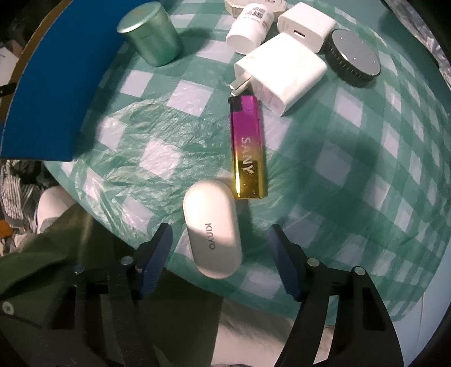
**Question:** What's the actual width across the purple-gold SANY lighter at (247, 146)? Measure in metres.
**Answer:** I'd put it at 0.024 m.

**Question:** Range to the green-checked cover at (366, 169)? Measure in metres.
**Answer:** Roughly 0.111 m from the viewpoint.

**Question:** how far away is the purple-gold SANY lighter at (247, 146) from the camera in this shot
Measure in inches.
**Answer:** The purple-gold SANY lighter at (247, 146) sits about 4.8 in away.

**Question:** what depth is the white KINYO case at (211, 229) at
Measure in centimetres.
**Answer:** Roughly 10.7 cm.

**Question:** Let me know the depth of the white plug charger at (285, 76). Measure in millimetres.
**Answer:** Maybe 104 mm.

